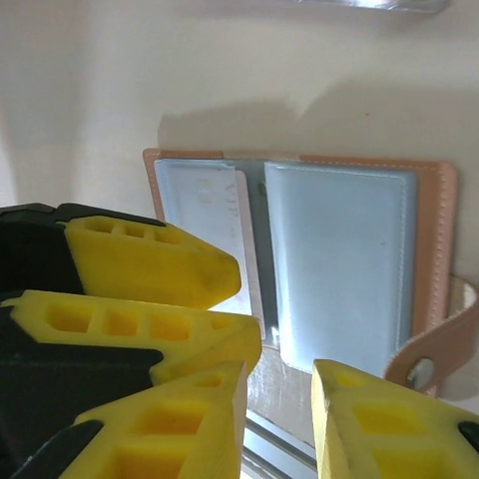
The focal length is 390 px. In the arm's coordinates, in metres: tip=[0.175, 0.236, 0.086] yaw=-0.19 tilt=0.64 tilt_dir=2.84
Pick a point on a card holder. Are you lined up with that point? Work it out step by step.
Card holder: at (443, 329)
Going straight down, the gripper lands at: (384, 278)
Gap right in the picture ≈ 0.026 m
Gap up in the picture ≈ 0.001 m
Picture right, in the arm's axes = (cos(yaw), sin(yaw)) = (cos(-0.19), sin(-0.19)) = (0.982, -0.189)
Picture up, in the arm's axes = (-sin(yaw), cos(yaw)) = (0.189, 0.982)
Move = gap right × picture right + gap up × picture up = 0.026 × (0.982, -0.189) + 0.001 × (0.189, 0.982) = (0.026, -0.004) m
New position = tip + move = (0.175, 0.236) + (0.026, -0.004) = (0.201, 0.232) m
Distance to move = √(0.026² + (-0.004)²) = 0.026 m
Lined up (within 0.02 m)? 0.026 ≥ 0.02, so no
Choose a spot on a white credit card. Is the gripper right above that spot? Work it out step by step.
White credit card: at (202, 192)
Going straight down, the gripper lands at: (384, 278)
Gap right in the picture ≈ -0.091 m
Gap up in the picture ≈ 0.016 m
Picture right, in the arm's axes = (cos(yaw), sin(yaw)) = (cos(-0.19), sin(-0.19)) = (0.982, -0.189)
Picture up, in the arm's axes = (-sin(yaw), cos(yaw)) = (0.189, 0.982)
Move = gap right × picture right + gap up × picture up = -0.091 × (0.982, -0.189) + 0.016 × (0.189, 0.982) = (-0.086, 0.033) m
New position = tip + move = (0.175, 0.236) + (-0.086, 0.033) = (0.089, 0.269) m
Distance to move = √((-0.086)² + 0.033²) = 0.092 m
Lined up (within 0.02 m)? 0.092 ≥ 0.02, so no
